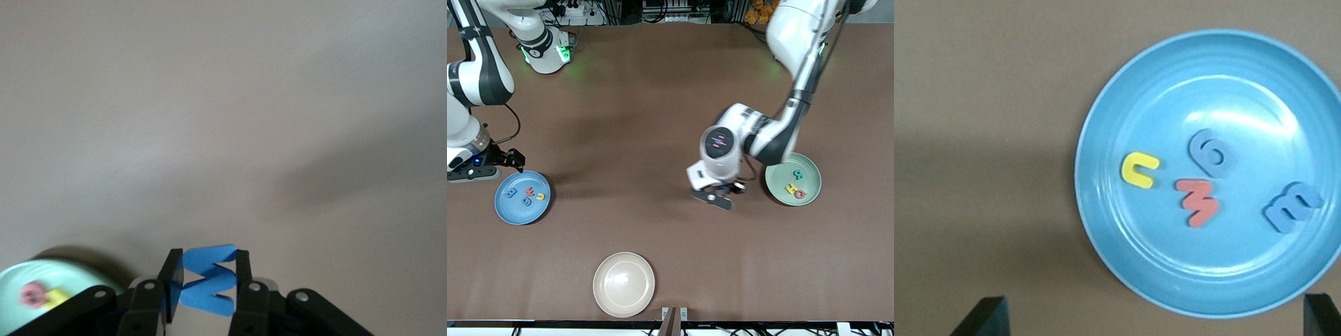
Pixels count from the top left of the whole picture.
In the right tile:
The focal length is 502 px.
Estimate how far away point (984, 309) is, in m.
0.137
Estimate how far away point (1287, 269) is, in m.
0.353
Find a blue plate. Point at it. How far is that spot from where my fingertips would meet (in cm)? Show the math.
Where the fingertips would meet: pixel (1156, 301), depth ≈ 16.4 cm
Blue plate: pixel (1317, 119), depth ≈ 36.0 cm
Ahead = object depth - fingertip depth = 36.0 - 16.4 = 19.6 cm
Right of the fingertips ≈ 10.2 cm
Down from the fingertips ≈ -6.0 cm
Distance = √(ahead² + right² + down²) = √(19.6² + 10.2² + (-6.0)²) = 22.9 cm
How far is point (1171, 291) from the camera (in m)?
0.347
